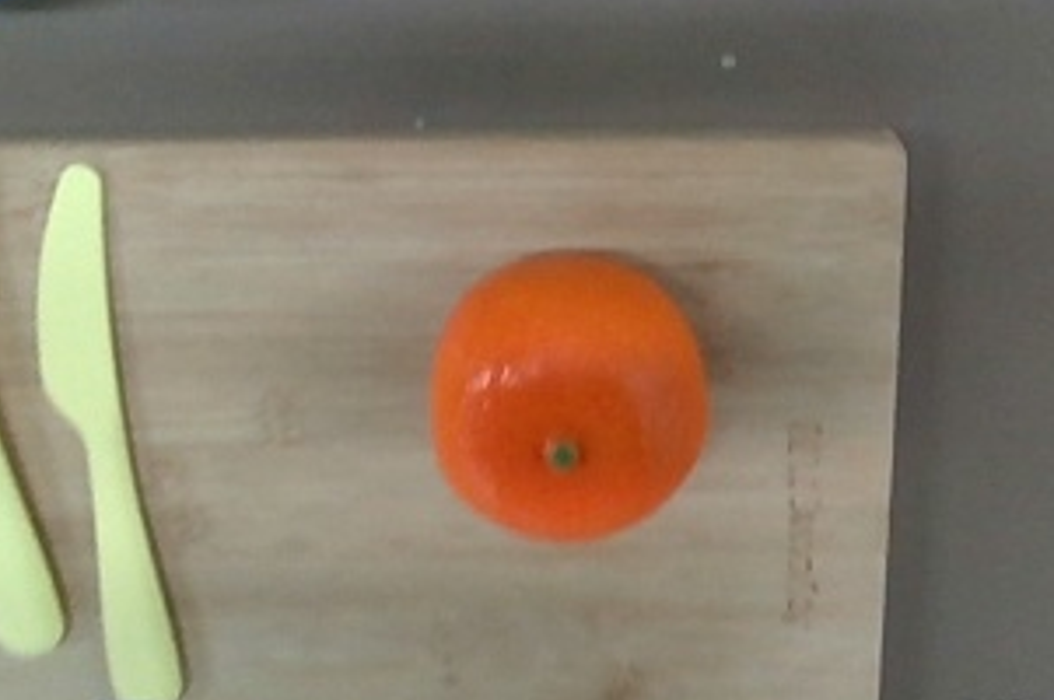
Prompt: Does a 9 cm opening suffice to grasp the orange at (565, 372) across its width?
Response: yes

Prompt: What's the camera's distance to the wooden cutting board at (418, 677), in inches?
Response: Its depth is about 16.7 in.

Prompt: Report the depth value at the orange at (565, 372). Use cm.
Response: Roughly 33.7 cm from the viewpoint.

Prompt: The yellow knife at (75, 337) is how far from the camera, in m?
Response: Looks like 0.386 m.

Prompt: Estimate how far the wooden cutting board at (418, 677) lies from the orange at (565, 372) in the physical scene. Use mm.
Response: I'd say 146 mm.

